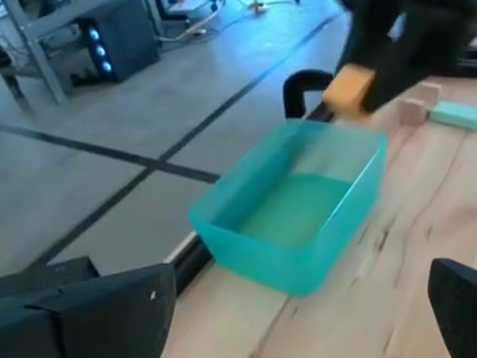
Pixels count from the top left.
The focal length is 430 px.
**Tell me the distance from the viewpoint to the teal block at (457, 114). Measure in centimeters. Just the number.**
52.8

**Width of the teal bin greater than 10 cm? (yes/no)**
Yes.

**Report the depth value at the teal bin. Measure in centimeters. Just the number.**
46.4

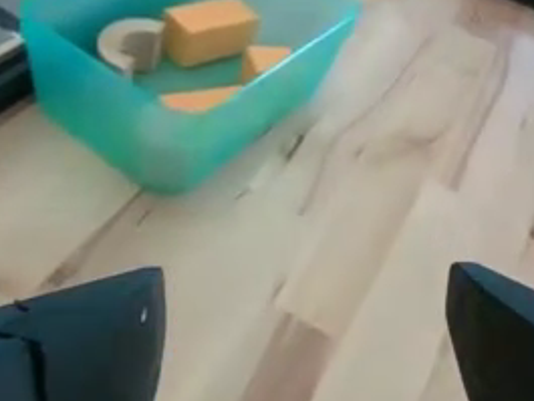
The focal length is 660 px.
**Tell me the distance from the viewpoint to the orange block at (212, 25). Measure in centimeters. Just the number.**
43.2

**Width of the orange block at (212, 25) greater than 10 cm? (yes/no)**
No.

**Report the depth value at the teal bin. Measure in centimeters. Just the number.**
32.2

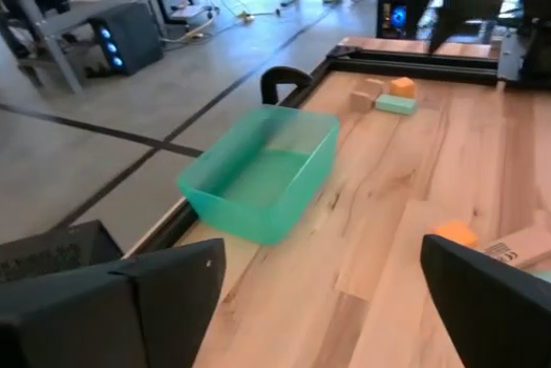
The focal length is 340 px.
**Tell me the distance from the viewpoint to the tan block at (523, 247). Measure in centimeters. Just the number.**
32.8

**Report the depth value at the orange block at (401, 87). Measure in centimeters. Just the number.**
56.1

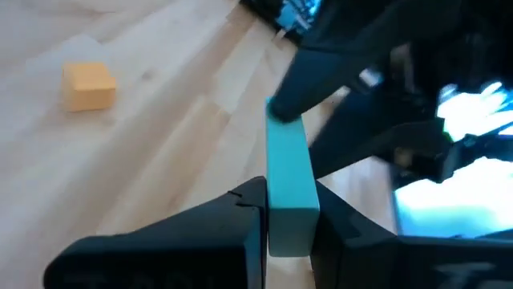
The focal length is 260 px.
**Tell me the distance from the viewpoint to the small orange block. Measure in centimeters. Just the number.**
20.8

